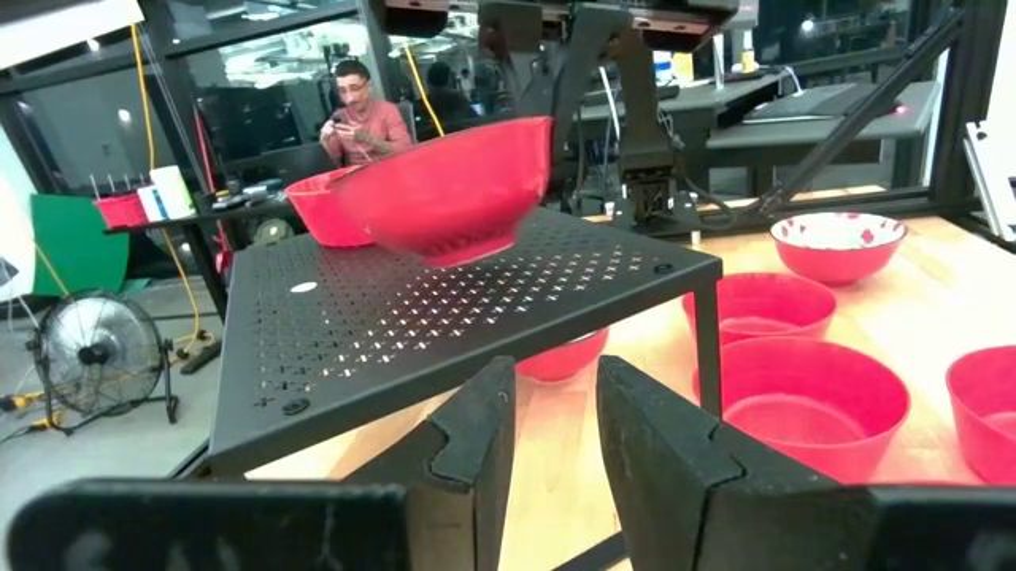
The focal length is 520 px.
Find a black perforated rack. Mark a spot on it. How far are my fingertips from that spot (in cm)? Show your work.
Where the fingertips would meet: at (560, 379), depth: about 11.0 cm
Black perforated rack: at (365, 330), depth: about 24.3 cm
Ahead = object depth - fingertip depth = 24.3 - 11.0 = 13.3 cm
Right of the fingertips: about -7.9 cm
Down from the fingertips: about 0.1 cm
Straight-line distance = sqrt(ahead^2 + right^2 + down^2) = sqrt(13.3^2 + (-7.9)^2 + 0.1^2) = 15.5 cm
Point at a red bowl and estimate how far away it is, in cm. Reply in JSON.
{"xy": [442, 199], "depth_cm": 22.4}
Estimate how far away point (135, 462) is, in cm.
161.7
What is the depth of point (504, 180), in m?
0.233
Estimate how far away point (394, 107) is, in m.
2.204
